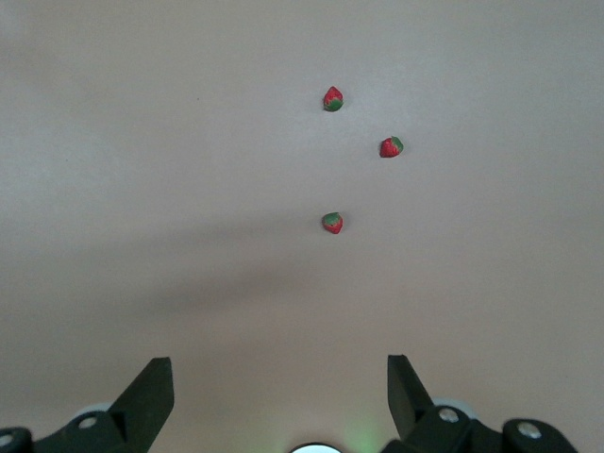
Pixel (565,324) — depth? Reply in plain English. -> The camera sees pixel (565,324) at a depth of 66.1 cm.
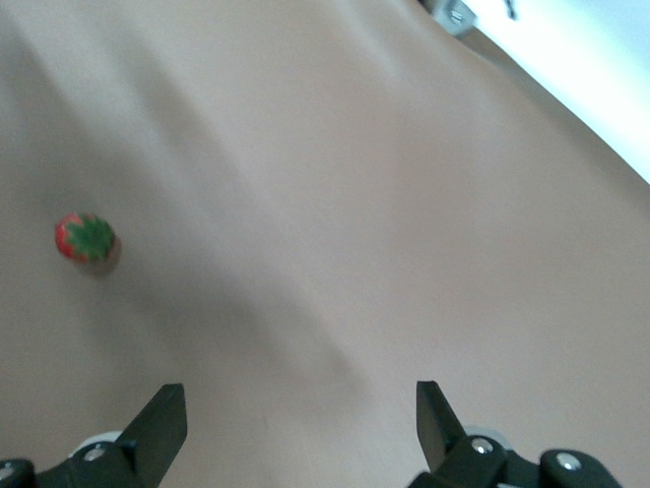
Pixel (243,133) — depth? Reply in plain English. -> The camera sees pixel (243,133) at a depth of 28.8 cm.
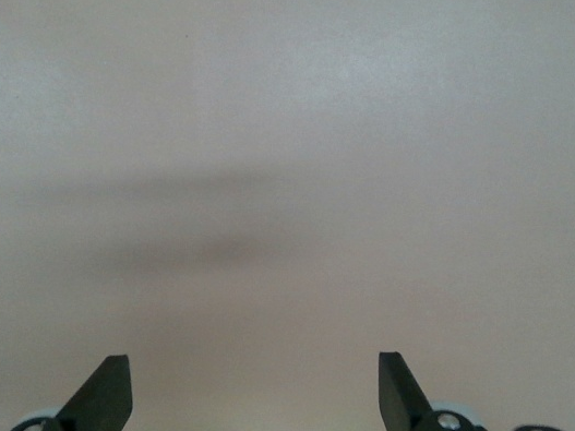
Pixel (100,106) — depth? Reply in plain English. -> The camera sees pixel (100,106) at a depth of 56.6 cm.
